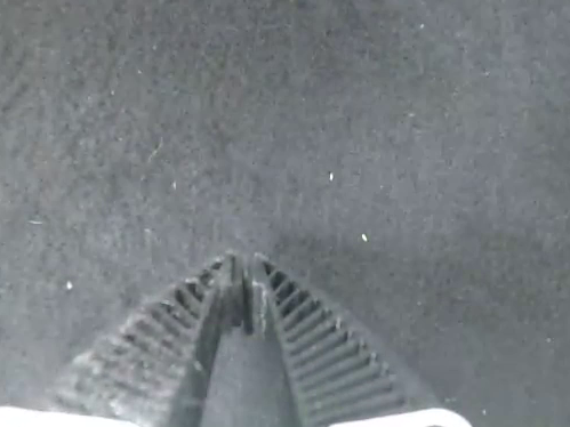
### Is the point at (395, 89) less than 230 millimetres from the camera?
Yes.

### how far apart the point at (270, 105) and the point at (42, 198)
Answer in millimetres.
Around 65 millimetres.

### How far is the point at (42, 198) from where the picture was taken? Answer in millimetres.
Around 137 millimetres.

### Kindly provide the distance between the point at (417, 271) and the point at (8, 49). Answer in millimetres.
Around 125 millimetres.

